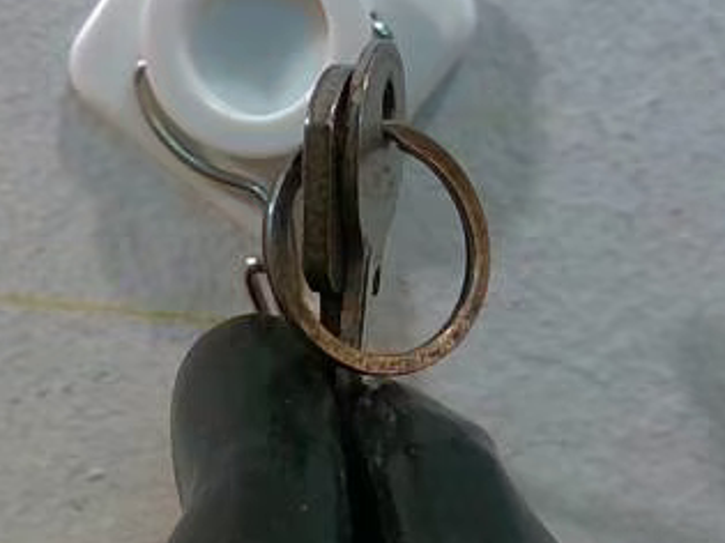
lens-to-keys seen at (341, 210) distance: 102mm
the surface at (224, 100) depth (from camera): 126mm
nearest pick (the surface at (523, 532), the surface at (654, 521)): the surface at (523, 532)
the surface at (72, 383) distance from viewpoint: 144mm
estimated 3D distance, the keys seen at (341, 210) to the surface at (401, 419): 28mm
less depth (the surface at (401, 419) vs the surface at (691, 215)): the surface at (401, 419)
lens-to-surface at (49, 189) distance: 139mm
